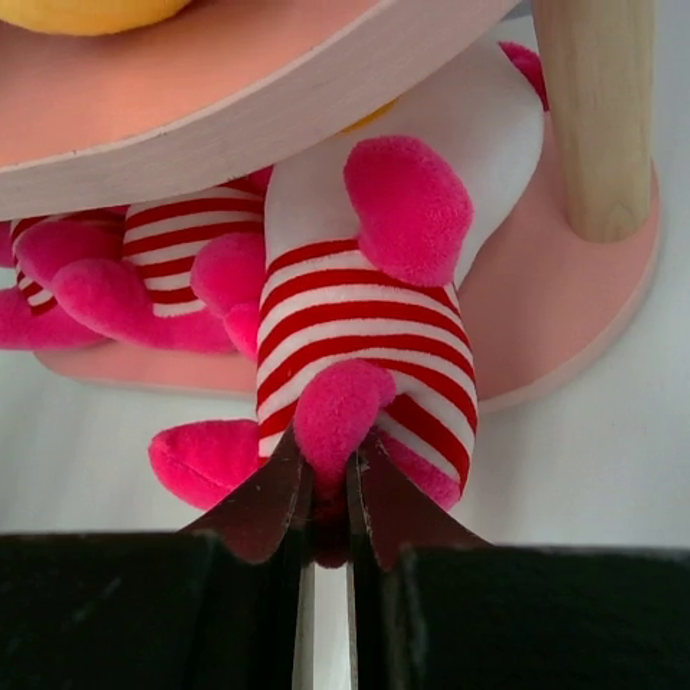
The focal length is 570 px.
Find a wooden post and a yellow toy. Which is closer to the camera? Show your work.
Wooden post: at (594, 42), depth ~ 14.5 cm
Yellow toy: at (114, 22), depth ~ 9.6 cm
Depths: 9.6 < 14.5
Closer to the camera: yellow toy
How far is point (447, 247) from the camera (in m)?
0.148
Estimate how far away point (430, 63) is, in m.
0.088
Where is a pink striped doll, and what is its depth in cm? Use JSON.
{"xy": [383, 214], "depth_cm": 14.8}
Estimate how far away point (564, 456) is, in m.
0.226
